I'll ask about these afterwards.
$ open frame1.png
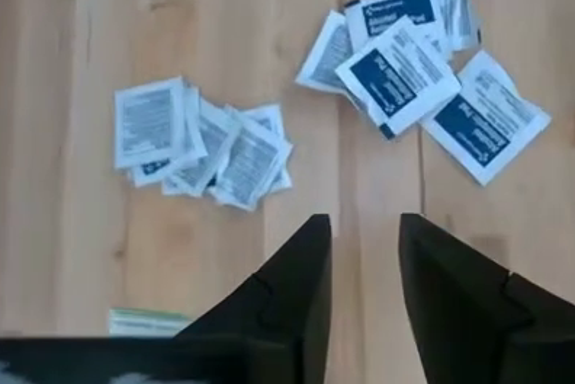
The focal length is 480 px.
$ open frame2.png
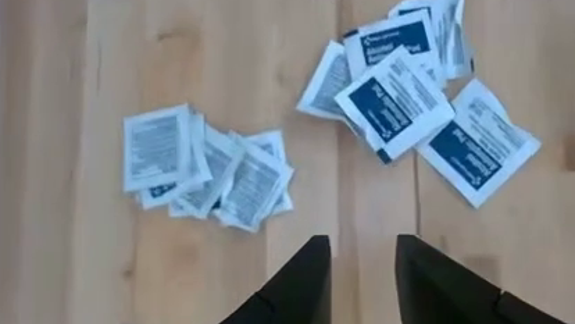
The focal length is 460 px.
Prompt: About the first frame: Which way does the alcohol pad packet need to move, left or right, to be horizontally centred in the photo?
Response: left

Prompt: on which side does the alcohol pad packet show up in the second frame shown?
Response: right

